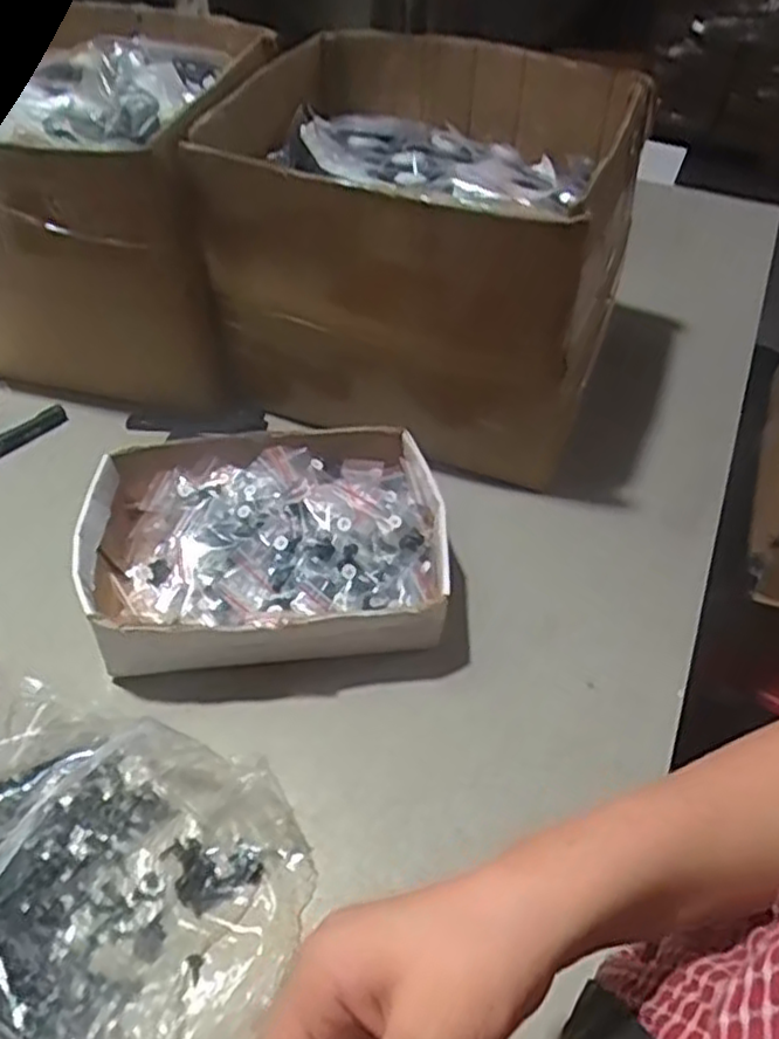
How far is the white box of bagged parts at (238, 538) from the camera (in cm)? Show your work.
Opposite edges: (71, 565), (446, 529)
True size ≈ 27.6 cm
Size in the image = √((446 − 71)² + (565 − 529)²) = 377 px
Focal length ≈ 790 px
Depth = focal length × true size ÷ size in the image = 790 × 27.6 ÷ 377 = 57.8 cm
